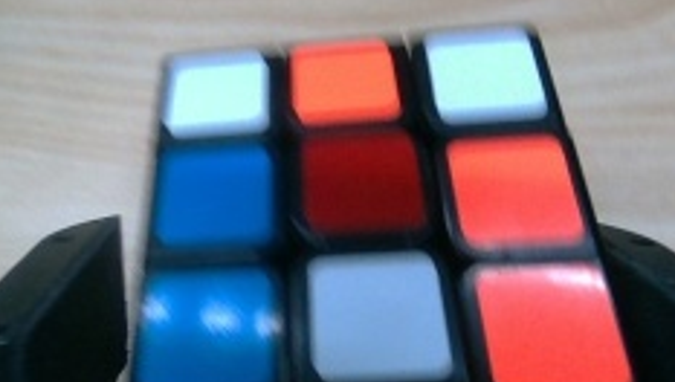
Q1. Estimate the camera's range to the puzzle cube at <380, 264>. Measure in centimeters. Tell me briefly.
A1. Roughly 7.2 centimetres.

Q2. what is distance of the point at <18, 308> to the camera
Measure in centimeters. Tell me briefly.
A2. It's 6.7 centimetres away.

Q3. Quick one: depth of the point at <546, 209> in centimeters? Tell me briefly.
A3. About 8.1 centimetres.

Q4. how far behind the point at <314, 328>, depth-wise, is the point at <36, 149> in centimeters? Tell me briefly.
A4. 9.2 centimetres farther.

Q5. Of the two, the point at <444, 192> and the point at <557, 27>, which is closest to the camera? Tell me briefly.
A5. The nearer one is the point at <444, 192>.

